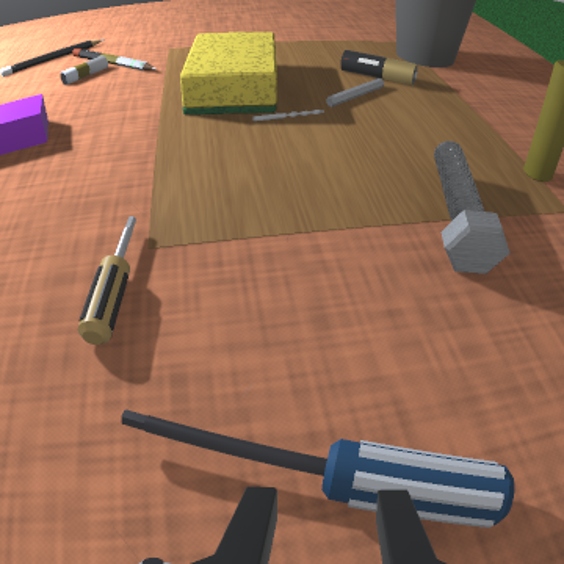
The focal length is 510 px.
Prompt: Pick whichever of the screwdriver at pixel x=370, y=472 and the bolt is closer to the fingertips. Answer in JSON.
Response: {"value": "screwdriver"}

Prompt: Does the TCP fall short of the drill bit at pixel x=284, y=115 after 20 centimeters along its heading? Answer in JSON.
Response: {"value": true}

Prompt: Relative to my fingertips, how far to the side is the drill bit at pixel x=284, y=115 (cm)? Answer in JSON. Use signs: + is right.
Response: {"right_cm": -3.6}

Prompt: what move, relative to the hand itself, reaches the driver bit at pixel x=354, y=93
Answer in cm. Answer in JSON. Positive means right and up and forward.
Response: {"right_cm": 2.0, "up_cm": 19.7, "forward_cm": 30.0}

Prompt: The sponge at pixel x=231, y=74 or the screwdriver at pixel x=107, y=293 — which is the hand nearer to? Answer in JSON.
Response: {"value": "screwdriver"}

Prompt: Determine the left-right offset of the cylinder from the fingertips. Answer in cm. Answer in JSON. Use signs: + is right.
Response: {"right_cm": 15.1}

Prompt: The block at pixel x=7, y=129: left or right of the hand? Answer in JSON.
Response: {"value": "left"}

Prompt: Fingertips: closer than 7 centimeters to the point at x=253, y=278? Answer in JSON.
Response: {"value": false}

